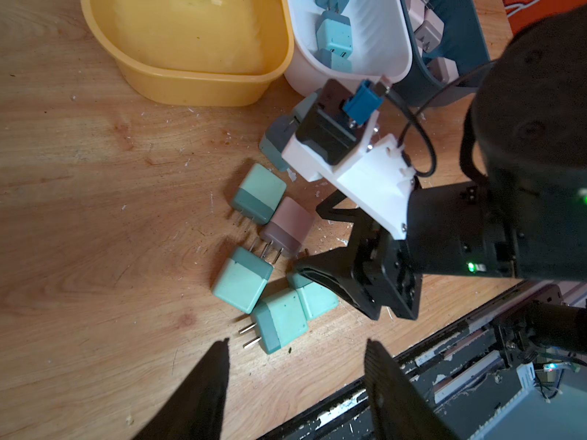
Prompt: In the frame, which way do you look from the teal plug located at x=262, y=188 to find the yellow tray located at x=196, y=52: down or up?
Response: Up.

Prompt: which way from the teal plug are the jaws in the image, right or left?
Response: Right.

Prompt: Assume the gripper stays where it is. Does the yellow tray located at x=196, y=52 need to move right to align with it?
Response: Yes.

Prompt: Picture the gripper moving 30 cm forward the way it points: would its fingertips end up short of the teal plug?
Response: No.

